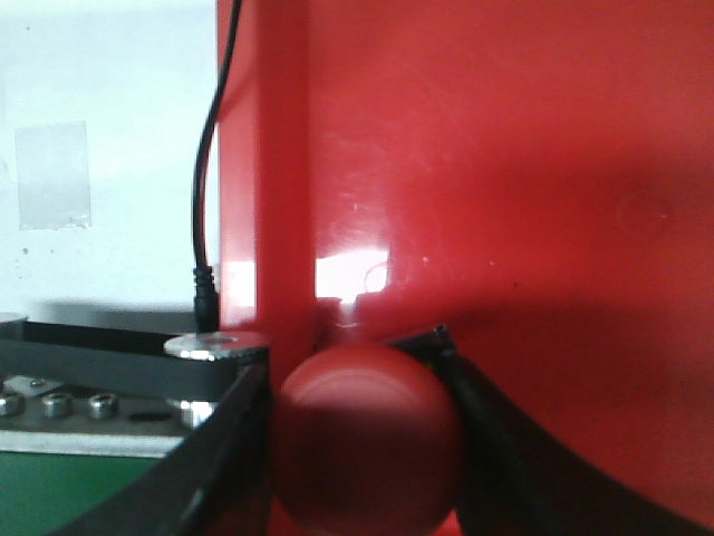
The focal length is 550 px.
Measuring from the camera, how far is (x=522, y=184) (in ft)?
0.62

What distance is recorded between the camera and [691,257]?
18.4 cm

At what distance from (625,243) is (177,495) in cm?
16.6

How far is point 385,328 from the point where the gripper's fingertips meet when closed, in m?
0.08

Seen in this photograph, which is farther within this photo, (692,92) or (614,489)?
(692,92)

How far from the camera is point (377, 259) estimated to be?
196mm

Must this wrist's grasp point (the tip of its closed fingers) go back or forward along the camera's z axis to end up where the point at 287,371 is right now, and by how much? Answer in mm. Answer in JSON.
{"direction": "forward", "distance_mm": 62}

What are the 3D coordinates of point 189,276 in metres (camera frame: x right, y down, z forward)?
(-0.061, 0.008, 0.206)

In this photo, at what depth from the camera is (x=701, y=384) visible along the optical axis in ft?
0.60

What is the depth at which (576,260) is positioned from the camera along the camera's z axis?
0.19m

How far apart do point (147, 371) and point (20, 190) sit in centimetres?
12.3

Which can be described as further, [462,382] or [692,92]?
[692,92]

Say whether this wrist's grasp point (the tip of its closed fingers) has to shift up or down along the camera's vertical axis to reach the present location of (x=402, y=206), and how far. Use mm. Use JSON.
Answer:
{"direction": "up", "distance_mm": 49}

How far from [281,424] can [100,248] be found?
0.15 meters

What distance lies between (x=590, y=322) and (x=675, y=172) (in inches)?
2.23

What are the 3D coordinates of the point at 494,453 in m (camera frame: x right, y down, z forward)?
(0.020, 0.029, 0.080)

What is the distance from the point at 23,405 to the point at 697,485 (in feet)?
0.68

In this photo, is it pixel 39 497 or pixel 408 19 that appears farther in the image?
pixel 408 19

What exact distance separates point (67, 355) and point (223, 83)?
92mm

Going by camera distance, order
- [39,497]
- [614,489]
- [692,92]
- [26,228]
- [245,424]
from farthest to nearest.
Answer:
[26,228] → [692,92] → [39,497] → [245,424] → [614,489]

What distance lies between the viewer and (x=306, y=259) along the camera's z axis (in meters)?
0.20

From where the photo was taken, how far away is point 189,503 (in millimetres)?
68

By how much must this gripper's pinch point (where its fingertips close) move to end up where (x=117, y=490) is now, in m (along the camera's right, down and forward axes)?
(-0.061, 0.026, 0.020)

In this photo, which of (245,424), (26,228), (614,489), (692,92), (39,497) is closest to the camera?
(614,489)

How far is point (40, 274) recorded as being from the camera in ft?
0.70

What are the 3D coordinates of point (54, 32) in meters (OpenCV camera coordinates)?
(-0.115, -0.086, 0.214)

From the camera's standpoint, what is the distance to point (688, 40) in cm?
18.3
